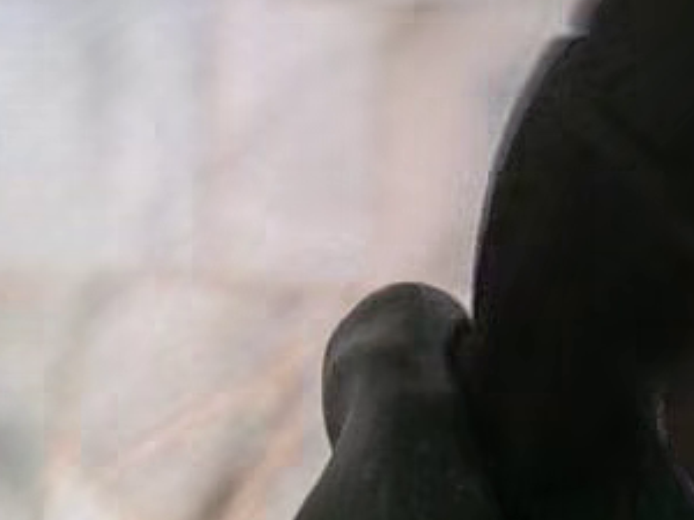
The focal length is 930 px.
Question: So how far away from us is the spot at (405, 213) in this picture in centimeters?
Answer: About 71.8 centimeters

Question: 100 centimeters: is the spot at (153, 26) farther than that from the camera?
Answer: No

Question: Say the depth of the spot at (197, 15). (in centimeters)
Answer: About 79.7 centimeters

Question: Find the depth of the spot at (389, 248). (in centimeters)
Answer: About 71.1 centimeters

Question: From where this photo was taken, how far away is the spot at (45, 428) in centimeters?
Answer: About 74.8 centimeters

Question: the depth at the spot at (382, 58) in centimeters?
Answer: About 75.6 centimeters

